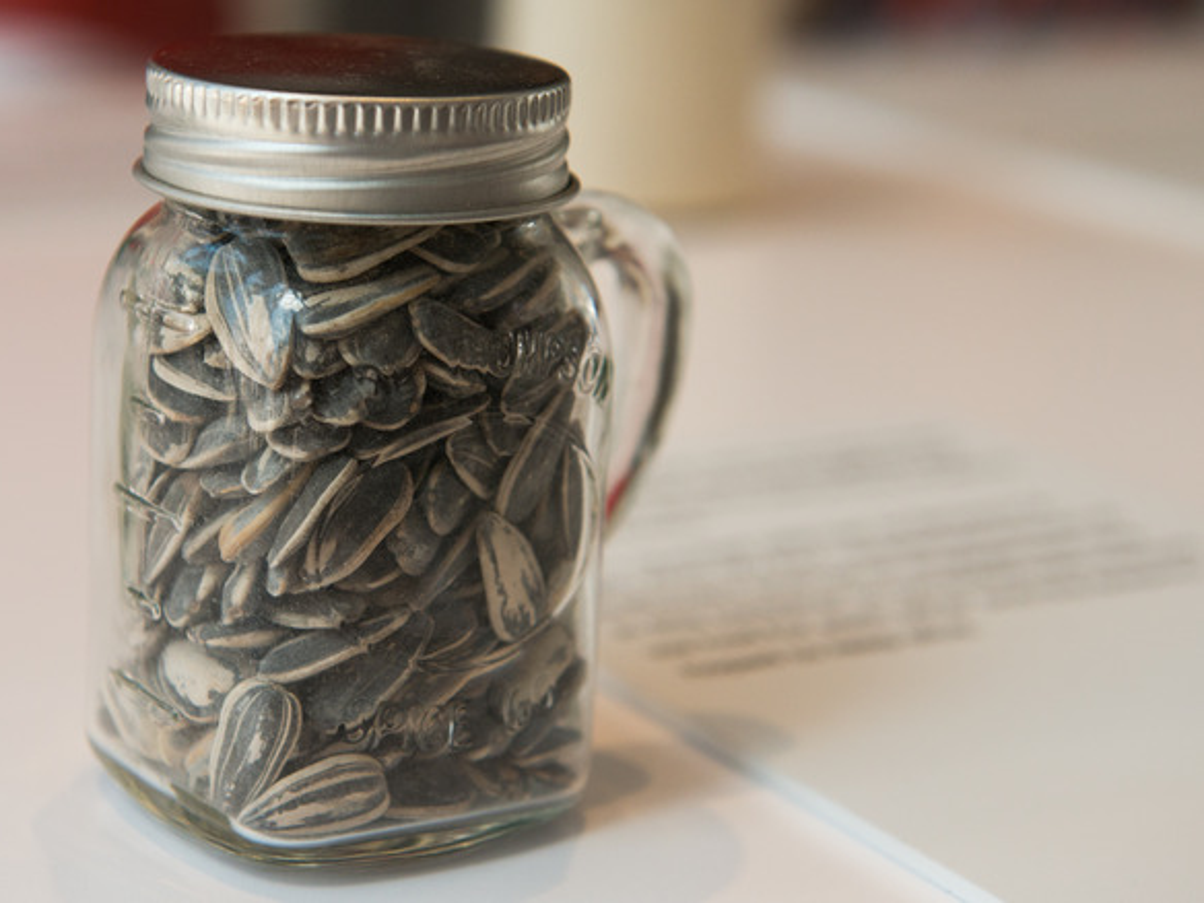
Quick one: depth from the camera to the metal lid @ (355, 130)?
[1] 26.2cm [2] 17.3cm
1
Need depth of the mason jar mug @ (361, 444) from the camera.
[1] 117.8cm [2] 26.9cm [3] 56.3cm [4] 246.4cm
2
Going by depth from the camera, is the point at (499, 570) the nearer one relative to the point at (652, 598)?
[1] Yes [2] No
1
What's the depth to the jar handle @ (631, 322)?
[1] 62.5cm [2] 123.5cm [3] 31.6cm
3
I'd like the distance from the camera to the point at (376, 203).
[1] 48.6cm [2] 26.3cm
2
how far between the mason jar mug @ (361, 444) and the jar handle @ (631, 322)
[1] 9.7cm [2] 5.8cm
2
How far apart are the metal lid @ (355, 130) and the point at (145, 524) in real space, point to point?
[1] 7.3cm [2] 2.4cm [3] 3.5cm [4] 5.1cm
4
